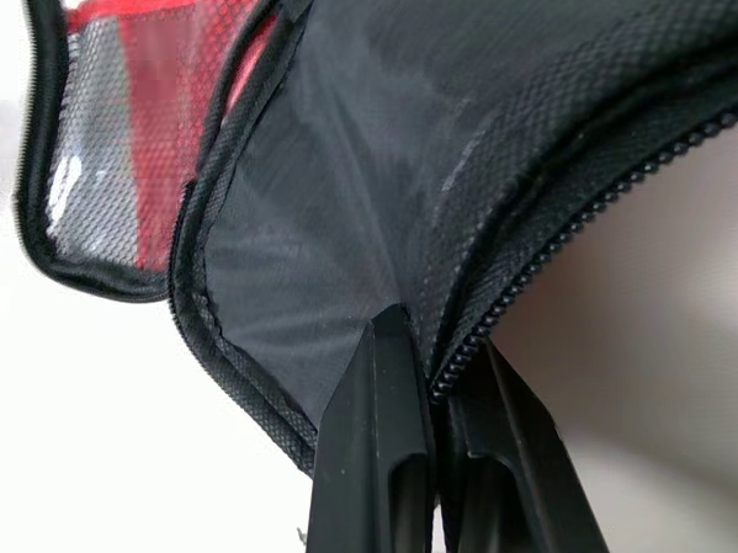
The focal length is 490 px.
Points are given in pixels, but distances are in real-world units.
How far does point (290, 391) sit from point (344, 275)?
0.105ft

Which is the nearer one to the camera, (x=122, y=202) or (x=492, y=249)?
(x=492, y=249)

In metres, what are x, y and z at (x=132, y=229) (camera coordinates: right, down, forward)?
(-0.090, -0.018, 0.183)

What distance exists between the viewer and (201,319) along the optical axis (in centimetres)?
15.2

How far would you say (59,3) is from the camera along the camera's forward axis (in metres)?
0.203

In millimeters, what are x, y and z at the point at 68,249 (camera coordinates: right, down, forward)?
(-122, -11, 195)

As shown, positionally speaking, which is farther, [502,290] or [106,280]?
[106,280]

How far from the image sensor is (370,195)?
11.4 centimetres

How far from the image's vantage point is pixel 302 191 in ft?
0.439

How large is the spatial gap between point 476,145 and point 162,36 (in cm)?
16.0

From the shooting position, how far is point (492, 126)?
6.7cm

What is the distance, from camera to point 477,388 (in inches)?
2.68

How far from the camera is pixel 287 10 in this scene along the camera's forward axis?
0.513 feet

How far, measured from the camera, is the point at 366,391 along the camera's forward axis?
67 millimetres

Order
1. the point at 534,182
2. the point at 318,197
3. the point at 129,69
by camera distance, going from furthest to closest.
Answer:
the point at 129,69 > the point at 318,197 > the point at 534,182

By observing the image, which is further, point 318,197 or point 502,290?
point 318,197

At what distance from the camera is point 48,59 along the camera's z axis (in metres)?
0.198

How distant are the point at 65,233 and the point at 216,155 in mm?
86

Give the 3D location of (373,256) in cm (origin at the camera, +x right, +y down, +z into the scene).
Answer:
(0.1, -0.4, 10.9)

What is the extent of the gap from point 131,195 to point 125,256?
0.024 metres

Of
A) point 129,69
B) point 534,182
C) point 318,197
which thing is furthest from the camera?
point 129,69

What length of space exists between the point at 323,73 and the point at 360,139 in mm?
32
